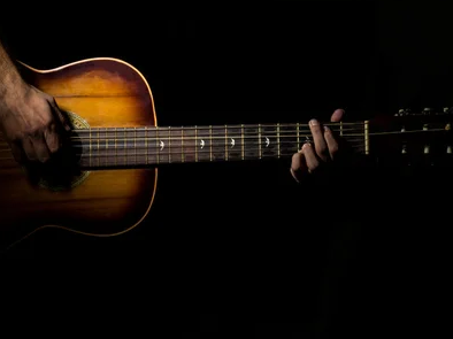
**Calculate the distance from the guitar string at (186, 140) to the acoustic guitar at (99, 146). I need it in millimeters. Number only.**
140

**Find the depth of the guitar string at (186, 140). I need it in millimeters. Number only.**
745

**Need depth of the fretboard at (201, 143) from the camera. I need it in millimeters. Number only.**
748

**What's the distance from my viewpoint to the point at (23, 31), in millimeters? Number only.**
866

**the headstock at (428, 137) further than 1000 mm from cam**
no

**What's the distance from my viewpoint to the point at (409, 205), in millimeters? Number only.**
879

